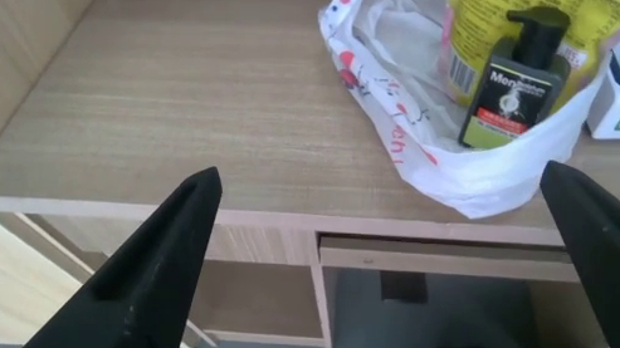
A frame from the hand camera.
**Which object, the point at (257, 285) or the point at (434, 204), has more distance to the camera? Reply in plain English.**
My answer is the point at (257, 285).

**Find the distance between the point at (483, 295) and the camera. Reply in plain English.**
I'd estimate 40.2 in.

**which one is more distant the point at (302, 292) or the point at (296, 179)
Reply in plain English.**
The point at (302, 292), I'd say.

**camera distance: the point at (83, 127) less than the point at (410, 336)? Return a boolean.**
True

